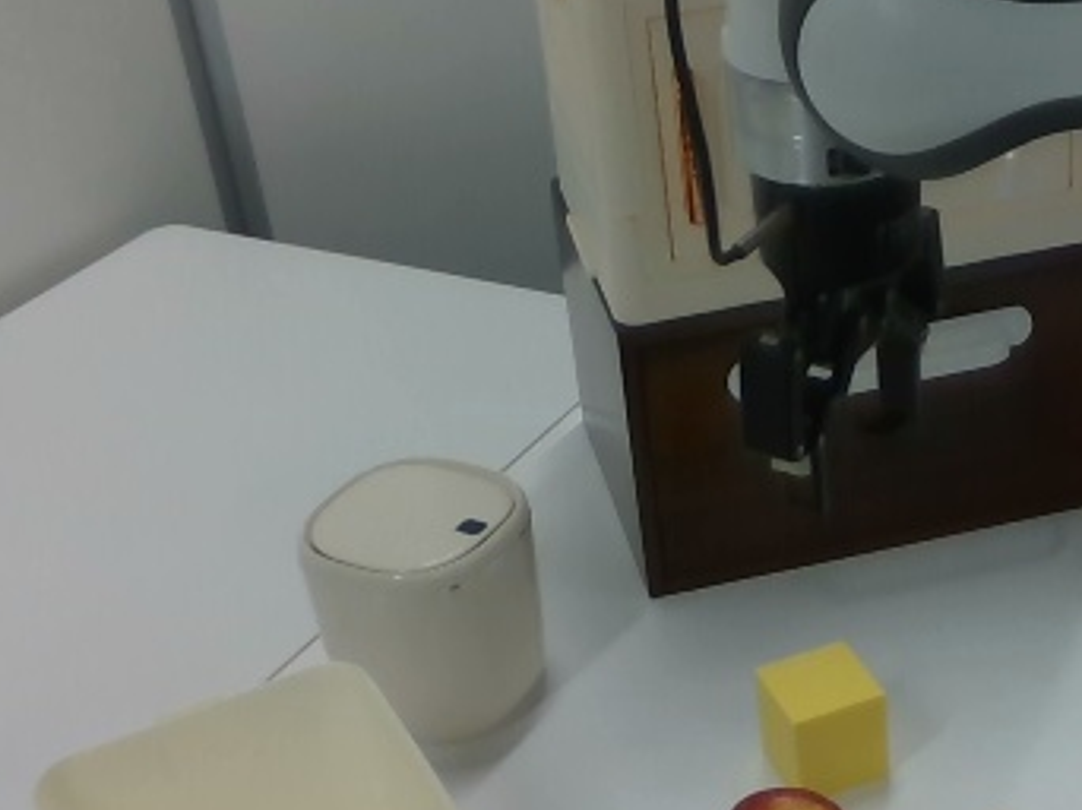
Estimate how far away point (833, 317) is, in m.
0.862
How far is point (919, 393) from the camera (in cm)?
96.0
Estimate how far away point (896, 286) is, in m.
0.888
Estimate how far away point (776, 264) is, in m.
0.852
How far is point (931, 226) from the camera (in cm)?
91.6
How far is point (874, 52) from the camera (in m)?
0.649
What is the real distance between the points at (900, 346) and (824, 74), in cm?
29.7
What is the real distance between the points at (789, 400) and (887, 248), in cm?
7.8
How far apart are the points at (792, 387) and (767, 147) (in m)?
0.106
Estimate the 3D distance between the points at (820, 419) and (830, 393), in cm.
1.3
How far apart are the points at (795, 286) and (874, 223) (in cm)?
4.7
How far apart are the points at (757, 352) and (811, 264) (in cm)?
4.5
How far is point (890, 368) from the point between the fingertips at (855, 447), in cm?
4.7
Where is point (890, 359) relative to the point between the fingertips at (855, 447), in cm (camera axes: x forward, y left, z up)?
1.5, -1.8, 4.4
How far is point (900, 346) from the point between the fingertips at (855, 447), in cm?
5.5
